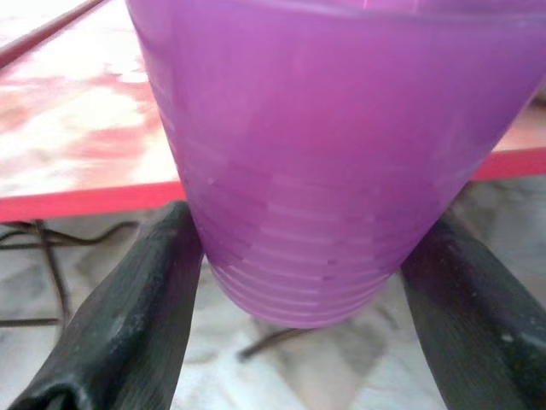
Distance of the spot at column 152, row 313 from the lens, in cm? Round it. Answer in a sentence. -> The camera sees the spot at column 152, row 313 at a depth of 6 centimeters.
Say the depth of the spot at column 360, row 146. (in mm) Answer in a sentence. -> The depth of the spot at column 360, row 146 is 53 millimeters.
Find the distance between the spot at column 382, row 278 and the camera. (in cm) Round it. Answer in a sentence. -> The estimated depth of the spot at column 382, row 278 from the camera is 8 centimeters.
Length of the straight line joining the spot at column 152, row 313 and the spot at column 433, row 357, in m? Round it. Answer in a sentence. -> The Euclidean distance from the spot at column 152, row 313 to the spot at column 433, row 357 measures 0.06 meters.
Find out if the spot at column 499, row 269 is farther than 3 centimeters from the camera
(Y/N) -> Y
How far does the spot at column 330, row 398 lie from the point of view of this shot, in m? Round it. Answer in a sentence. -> The distance between the lens and the spot at column 330, row 398 is 0.75 meters.
